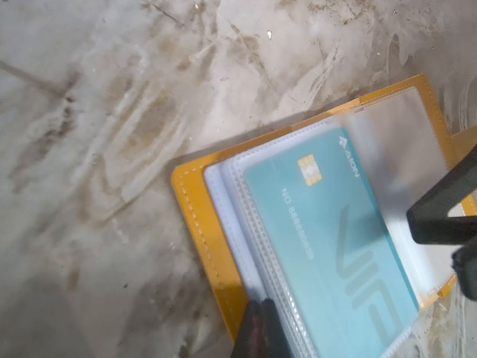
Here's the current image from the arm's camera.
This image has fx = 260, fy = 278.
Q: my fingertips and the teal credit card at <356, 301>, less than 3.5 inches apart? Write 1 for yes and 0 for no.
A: 1
